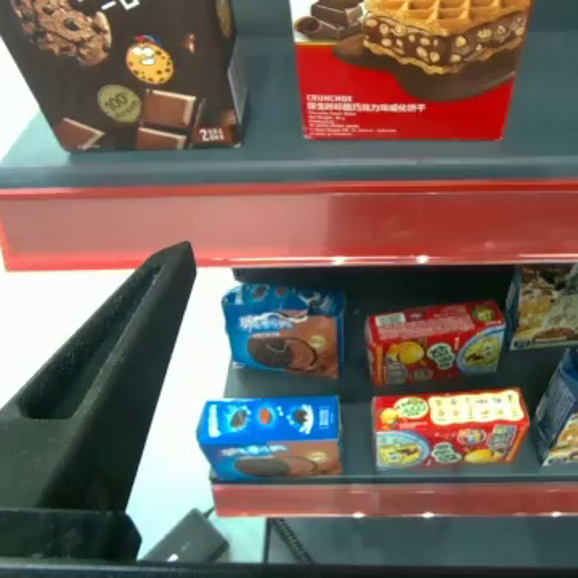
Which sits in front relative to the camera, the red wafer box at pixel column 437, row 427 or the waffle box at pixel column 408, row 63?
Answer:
The waffle box
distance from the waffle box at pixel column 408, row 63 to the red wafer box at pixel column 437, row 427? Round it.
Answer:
13 inches
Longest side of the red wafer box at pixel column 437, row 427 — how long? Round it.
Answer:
5 inches
